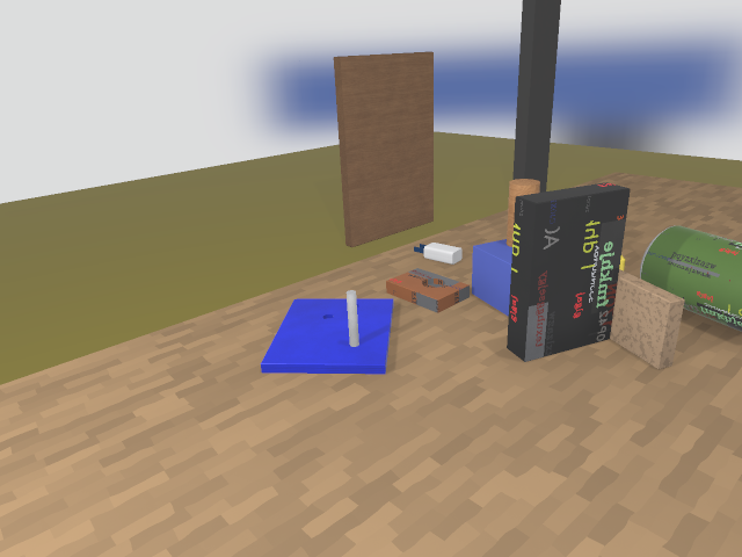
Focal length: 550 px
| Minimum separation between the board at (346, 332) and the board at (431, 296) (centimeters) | 2 centimetres |
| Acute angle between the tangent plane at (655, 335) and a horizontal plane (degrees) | 90 deg |
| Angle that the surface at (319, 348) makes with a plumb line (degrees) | 90 deg |
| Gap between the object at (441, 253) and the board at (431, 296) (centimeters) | 6 centimetres |
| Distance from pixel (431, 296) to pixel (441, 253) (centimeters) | 13 centimetres |
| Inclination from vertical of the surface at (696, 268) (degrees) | 26 deg |
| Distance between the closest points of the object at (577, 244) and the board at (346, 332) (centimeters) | 10 centimetres |
